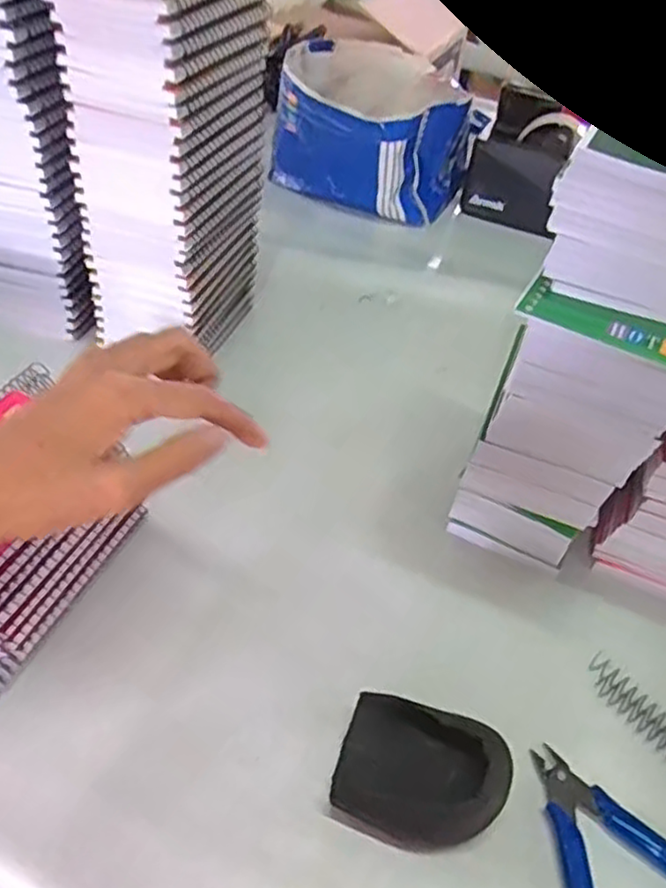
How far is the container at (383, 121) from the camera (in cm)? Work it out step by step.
Opposite edges: (278, 100), (468, 158)
Actual span: about 24.3 cm
Apparent span = sqrt((468 - 278)^2 + (158 - 100)^2) = 199 px
Focal length: about 700 px
Depth = focal length * actual span / apparent span = 700 * 24.3 / 199 = 85.5 cm
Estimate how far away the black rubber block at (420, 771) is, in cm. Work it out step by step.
Opposite edges: (338, 755), (505, 805)
Actual span: about 9.0 cm
Apparent span = sqrt((505 - 338)^2 + (805 - 755)^2) = 174 px
Depth = focal length * actual span / apparent span = 700 * 9.0 / 174 = 36.2 cm
